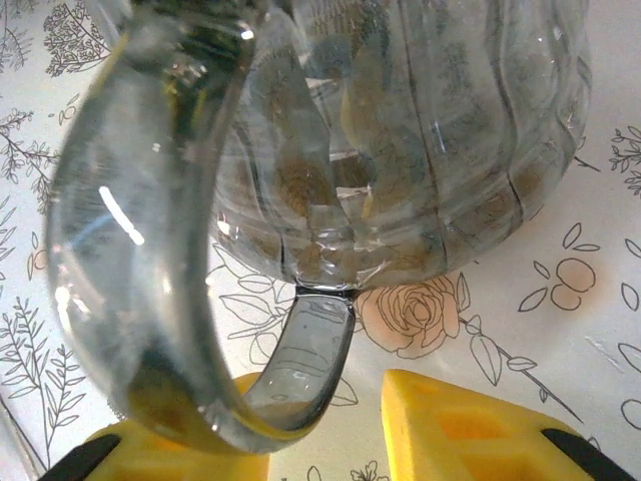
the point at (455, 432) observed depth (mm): 73
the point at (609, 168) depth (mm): 102
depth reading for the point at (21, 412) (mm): 125
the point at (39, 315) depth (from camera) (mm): 135
